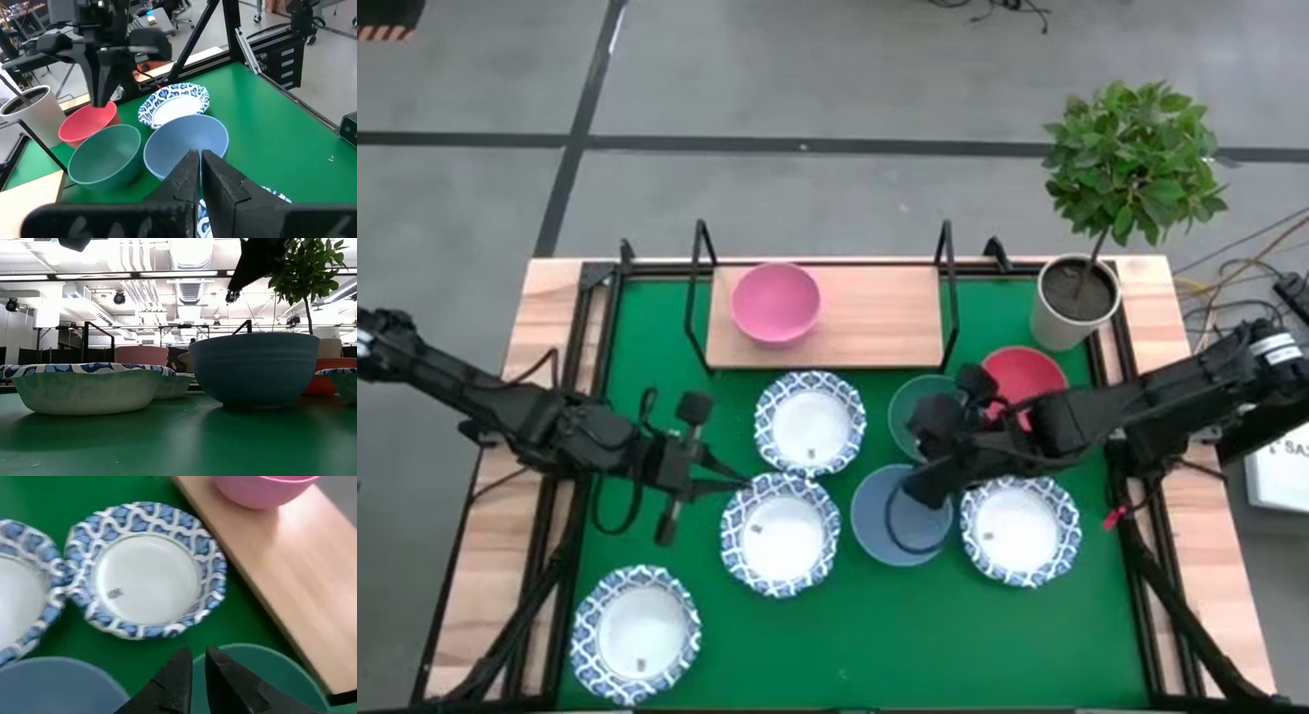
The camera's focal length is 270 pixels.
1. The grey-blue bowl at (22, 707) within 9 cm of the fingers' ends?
nope
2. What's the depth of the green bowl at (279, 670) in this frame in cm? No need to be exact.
25
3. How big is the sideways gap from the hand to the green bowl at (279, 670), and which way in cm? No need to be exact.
right: 8
